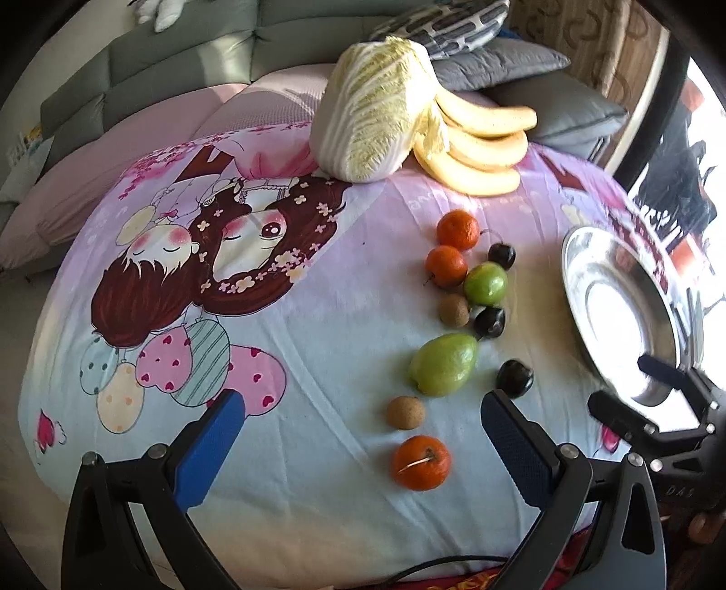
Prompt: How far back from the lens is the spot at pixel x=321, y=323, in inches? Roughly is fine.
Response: 8 inches

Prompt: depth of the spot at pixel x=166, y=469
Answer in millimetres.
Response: 55 millimetres

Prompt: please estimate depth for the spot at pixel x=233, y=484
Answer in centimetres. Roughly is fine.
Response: 15 centimetres

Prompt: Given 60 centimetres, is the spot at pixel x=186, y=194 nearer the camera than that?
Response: Yes

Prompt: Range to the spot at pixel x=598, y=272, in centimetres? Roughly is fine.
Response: 25 centimetres

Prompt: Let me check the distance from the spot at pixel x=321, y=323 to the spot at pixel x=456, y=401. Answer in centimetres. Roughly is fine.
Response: 12 centimetres

